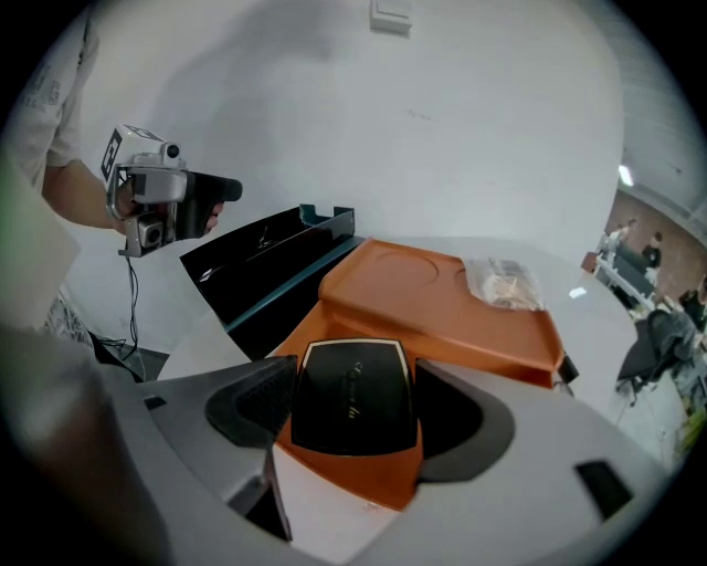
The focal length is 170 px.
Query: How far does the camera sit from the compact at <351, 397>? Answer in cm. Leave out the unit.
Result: 8.9
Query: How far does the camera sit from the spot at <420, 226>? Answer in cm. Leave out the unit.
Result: 43.8
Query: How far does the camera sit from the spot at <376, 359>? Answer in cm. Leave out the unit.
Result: 10.3
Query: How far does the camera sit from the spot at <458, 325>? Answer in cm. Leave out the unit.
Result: 13.0
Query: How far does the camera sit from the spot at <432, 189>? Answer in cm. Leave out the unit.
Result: 38.0
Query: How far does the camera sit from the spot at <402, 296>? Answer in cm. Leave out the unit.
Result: 16.3
